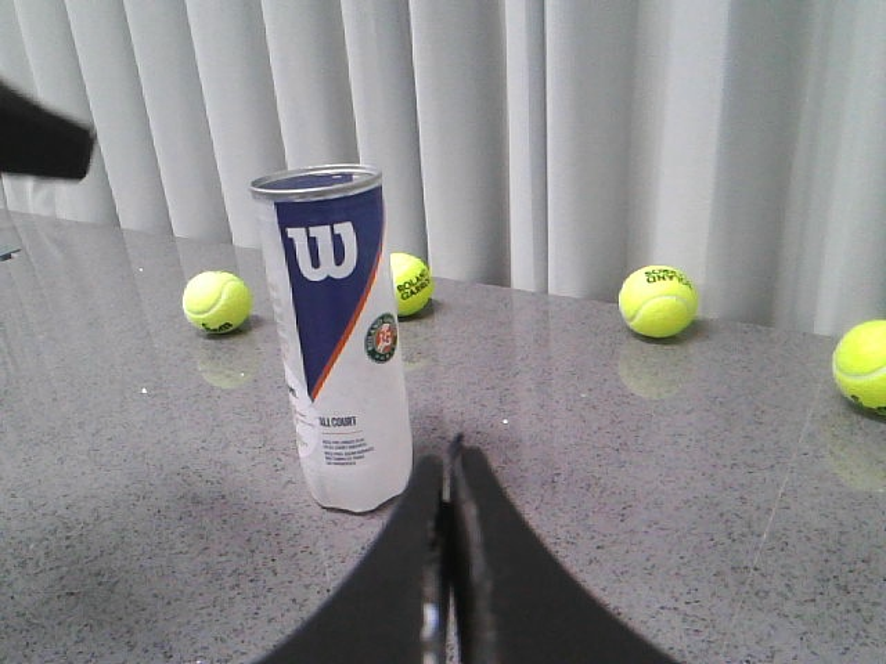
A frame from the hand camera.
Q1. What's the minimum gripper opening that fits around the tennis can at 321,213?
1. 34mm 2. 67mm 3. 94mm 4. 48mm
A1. 2

